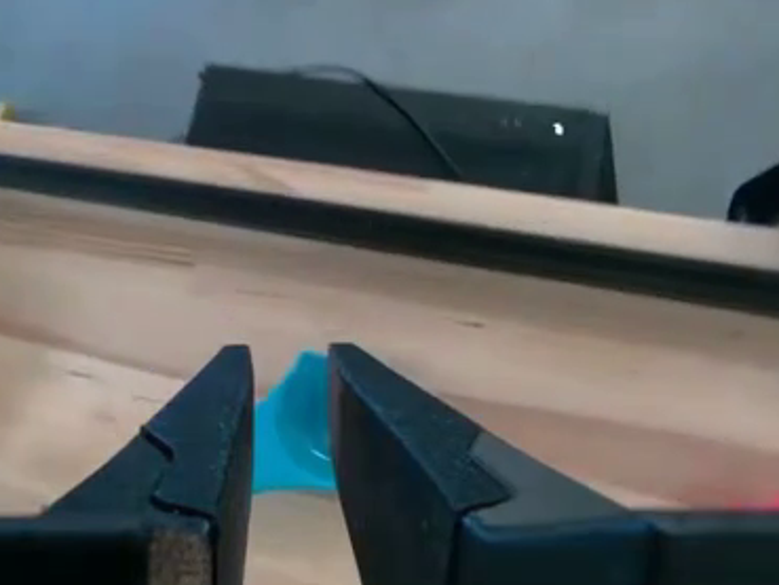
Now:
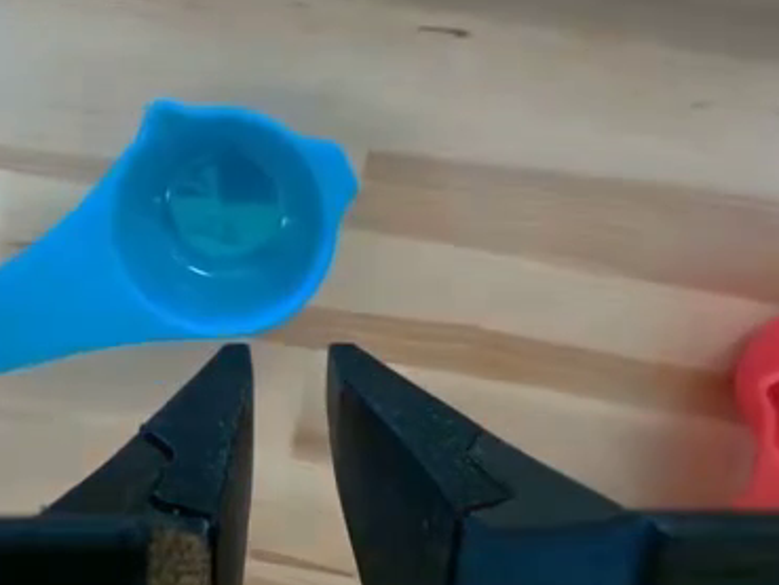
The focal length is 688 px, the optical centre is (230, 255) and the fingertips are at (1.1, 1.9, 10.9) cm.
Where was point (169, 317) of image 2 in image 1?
[301, 475]
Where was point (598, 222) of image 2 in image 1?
[576, 443]
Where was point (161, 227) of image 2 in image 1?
[300, 422]
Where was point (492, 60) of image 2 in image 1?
[499, 341]
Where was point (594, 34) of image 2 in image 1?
[559, 330]
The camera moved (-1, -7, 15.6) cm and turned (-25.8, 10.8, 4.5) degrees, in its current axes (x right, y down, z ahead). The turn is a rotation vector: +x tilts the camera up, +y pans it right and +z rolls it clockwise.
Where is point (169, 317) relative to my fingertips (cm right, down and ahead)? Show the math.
Match in image 1: (301, 475)
Lens distortion: small
With the camera's turn undone = (301, 475) rotated by (25.8, -10.8, -4.5) degrees = (173, 156)
Parallax in y = 156 - 317 = -161 px
Pixels from centre = 156 - 255 = -99 px
Depth = (focal length * move down - pixels from centre * move ahead) / parallax = (688 * (-7) - (-99) * 15.6) / (-161) = (-4816 - (-1544.4)) / (-161) = -3271.6 / (-161) = 20.3 cm
Right of the camera = (x - centre x) * depth / focal length = (169 - 230) * 20.3 / 688 = -1.8 cm
Down from the camera = (y - centre y) * depth / focal length = (317 - 255) * 20.3 / 688 = 1.8 cm
From the fingertips = (right, down, depth) - fingertips = (-1.8, 1.8, 20.3) - (1.1, 1.9, 10.9) = (-2.9, -0.1, 9.4) cm
Between the fingers? no
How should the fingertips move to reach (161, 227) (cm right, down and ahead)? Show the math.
Match in image 1: (300, 422)
Lens distortion: small
With the camera's turn undone = (300, 422) rotated by (25.8, -10.8, -4.5) degrees = (168, 105)
Parallax in y = 105 - 227 = -122 px
Pixels from centre = 105 - 255 = -150 px
Depth = (focal length * move down - pixels from centre * move ahead) / parallax = (688 * (-7) - (-150) * 15.6) / (-122) = (-4816 - (-2340)) / (-122) = -2476 / (-122) = 20.3 cm
Right of the camera = (x - centre x) * depth / focal length = (161 - 230) * 20.3 / 688 = -2.0 cm
Down from the camera = (y - centre y) * depth / focal length = (227 - 255) * 20.3 / 688 = -0.8 cm
From the fingertips = (right, down, depth) - fingertips = (-2.0, -0.8, 20.3) - (1.1, 1.9, 10.9) = (-3.1, -2.7, 9.4) cm
Between the fingers? no
